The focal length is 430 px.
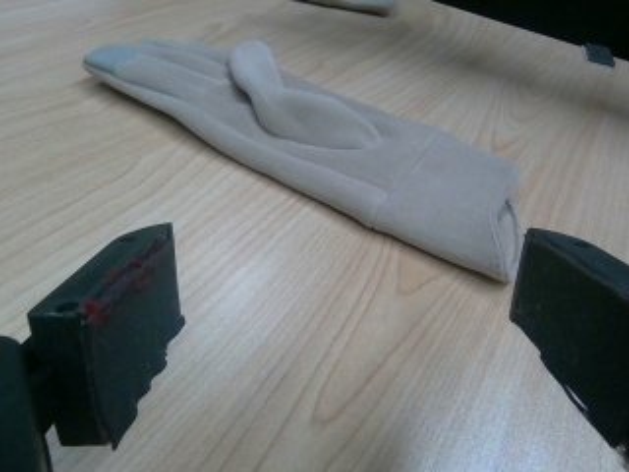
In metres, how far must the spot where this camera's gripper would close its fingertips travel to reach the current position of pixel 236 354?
0.05

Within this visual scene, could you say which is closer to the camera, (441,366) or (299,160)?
(441,366)

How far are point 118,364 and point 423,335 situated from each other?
0.10 m

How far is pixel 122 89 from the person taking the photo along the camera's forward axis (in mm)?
225

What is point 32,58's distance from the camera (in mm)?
253

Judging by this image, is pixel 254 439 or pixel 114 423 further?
pixel 254 439

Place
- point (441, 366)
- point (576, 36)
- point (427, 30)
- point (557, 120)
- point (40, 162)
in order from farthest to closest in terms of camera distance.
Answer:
point (576, 36)
point (427, 30)
point (557, 120)
point (40, 162)
point (441, 366)

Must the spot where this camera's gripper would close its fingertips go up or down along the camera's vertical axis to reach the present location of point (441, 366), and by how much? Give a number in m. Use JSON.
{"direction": "down", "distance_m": 0.035}

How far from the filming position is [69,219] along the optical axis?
0.540 feet

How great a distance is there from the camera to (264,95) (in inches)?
8.57

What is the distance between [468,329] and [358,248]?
0.05 m

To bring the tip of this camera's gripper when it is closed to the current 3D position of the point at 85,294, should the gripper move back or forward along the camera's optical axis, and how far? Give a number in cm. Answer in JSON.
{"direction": "back", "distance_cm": 4.7}

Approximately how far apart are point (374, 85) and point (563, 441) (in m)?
0.23

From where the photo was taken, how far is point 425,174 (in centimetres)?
20.7

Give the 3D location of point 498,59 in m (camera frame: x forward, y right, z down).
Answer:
(0.343, 0.147, -0.141)

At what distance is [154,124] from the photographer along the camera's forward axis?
0.714 feet

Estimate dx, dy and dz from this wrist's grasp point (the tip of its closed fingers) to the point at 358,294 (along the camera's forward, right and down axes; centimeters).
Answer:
(4.3, 0.9, 1.4)

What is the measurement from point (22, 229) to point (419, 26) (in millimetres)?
352

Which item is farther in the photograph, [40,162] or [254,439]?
[40,162]

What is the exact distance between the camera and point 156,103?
0.720ft

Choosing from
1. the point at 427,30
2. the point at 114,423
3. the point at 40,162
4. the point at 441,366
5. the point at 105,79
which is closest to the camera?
the point at 114,423

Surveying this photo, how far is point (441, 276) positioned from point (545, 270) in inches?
3.23

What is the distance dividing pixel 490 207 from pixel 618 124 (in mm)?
166

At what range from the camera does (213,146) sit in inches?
8.22

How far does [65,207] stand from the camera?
0.17 meters

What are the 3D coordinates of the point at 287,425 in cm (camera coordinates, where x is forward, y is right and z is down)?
(12.0, -0.8, 5.4)

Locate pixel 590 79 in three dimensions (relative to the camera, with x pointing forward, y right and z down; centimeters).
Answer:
(33.8, 21.8, -12.3)
